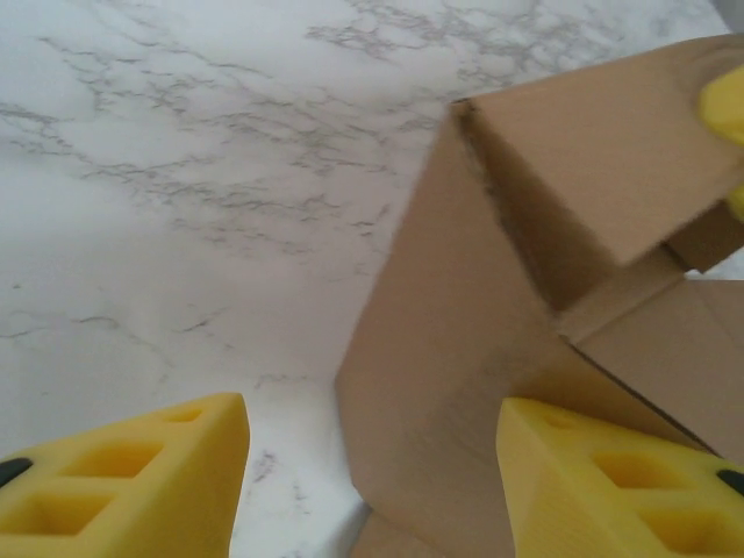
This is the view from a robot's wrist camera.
required lateral move for the cardboard seen at (564, 209): right
the cardboard seen at (564, 209) depth value (cm): 9.1
